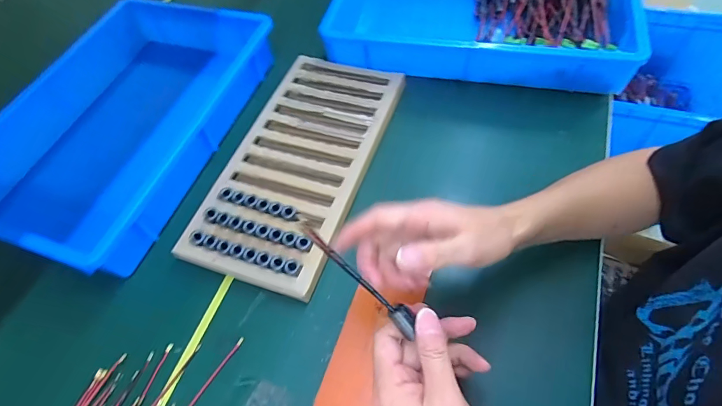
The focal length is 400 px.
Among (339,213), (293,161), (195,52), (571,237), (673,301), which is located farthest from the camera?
(195,52)

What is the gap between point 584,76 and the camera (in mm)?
531

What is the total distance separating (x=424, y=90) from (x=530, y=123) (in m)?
0.158

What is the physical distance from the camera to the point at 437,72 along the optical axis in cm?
59.7

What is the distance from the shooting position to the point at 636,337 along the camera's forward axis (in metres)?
0.374

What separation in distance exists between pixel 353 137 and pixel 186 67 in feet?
1.161

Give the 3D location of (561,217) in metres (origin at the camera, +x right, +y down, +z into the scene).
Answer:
(0.188, 0.013, 0.376)

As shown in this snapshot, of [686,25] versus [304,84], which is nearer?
[304,84]

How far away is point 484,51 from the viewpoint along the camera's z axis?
0.533m

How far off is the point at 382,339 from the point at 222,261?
0.229 metres

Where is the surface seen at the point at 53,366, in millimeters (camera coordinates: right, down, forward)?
(-454, 241, 589)

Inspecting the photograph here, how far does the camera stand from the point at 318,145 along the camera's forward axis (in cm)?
54.3

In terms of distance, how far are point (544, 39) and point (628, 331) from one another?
0.414 m

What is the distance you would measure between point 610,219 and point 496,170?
0.214 meters

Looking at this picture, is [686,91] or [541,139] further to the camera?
[686,91]

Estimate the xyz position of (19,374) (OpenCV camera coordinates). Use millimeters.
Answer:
(-483, 243, 565)

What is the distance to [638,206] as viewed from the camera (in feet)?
1.297

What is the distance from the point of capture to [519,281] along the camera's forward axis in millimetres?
447

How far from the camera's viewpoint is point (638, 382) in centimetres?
35.7

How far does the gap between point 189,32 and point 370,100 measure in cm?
34.3

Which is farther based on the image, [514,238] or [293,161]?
[293,161]

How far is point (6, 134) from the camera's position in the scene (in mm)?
592

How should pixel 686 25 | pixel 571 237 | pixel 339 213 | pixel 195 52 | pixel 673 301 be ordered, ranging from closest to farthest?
pixel 673 301, pixel 571 237, pixel 339 213, pixel 195 52, pixel 686 25
